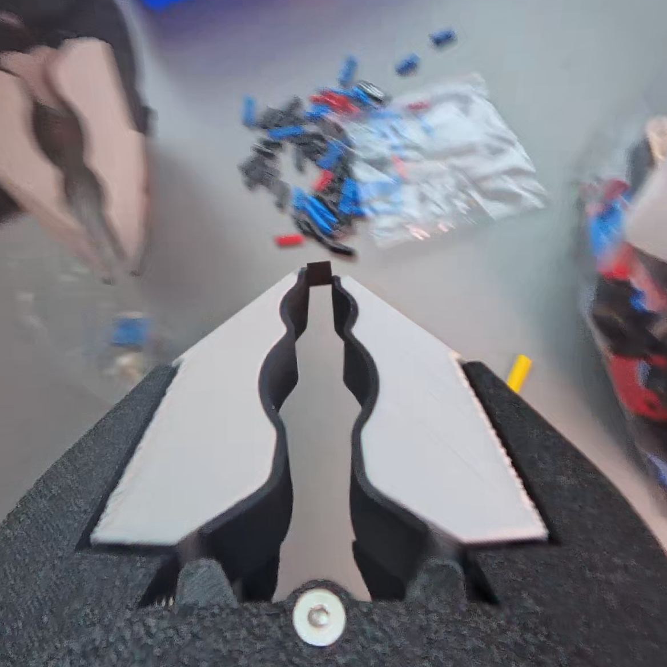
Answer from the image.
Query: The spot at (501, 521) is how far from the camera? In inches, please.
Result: I'd estimate 2.6 inches.
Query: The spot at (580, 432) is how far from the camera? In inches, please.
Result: I'd estimate 8.5 inches.
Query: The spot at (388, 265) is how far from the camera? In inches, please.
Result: I'd estimate 10.1 inches.
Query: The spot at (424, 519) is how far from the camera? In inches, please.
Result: I'd estimate 2.6 inches.
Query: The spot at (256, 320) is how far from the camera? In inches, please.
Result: I'd estimate 4.3 inches.
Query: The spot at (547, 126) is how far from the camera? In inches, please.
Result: I'd estimate 11.0 inches.
